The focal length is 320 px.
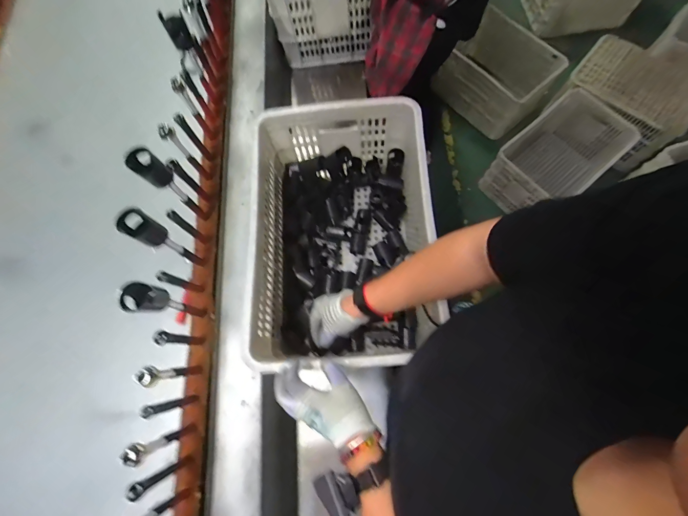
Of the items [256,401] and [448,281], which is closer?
[448,281]

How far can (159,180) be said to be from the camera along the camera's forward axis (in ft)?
1.765

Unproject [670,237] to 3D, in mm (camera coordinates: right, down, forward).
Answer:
(264, -17, 260)

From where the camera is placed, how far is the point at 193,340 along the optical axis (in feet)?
1.998

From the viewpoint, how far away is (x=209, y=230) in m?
0.693

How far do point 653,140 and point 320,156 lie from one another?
1728mm

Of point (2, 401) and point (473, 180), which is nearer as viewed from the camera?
point (2, 401)

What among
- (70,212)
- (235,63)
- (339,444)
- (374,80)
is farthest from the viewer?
(374,80)

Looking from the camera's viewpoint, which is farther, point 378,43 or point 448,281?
point 378,43

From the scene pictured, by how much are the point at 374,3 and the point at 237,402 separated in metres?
1.069

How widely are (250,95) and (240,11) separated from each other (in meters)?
0.267

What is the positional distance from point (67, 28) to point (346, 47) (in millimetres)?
977

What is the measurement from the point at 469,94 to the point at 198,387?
1997 millimetres

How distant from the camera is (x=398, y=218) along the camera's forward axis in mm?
891

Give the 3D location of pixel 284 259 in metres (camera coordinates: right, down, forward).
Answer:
(-0.145, 0.004, 0.784)

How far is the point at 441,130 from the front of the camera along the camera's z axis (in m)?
1.864

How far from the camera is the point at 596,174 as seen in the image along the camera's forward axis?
1726 mm

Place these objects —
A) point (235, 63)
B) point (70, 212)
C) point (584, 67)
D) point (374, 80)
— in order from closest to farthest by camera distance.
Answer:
point (70, 212) < point (235, 63) < point (374, 80) < point (584, 67)

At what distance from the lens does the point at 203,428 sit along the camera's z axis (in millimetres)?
602

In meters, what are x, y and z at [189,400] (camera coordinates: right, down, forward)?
(-0.289, 0.267, 0.602)

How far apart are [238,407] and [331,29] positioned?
1.096 metres

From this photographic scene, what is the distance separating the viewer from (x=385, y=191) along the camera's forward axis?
864mm

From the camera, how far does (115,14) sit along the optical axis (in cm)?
129.2
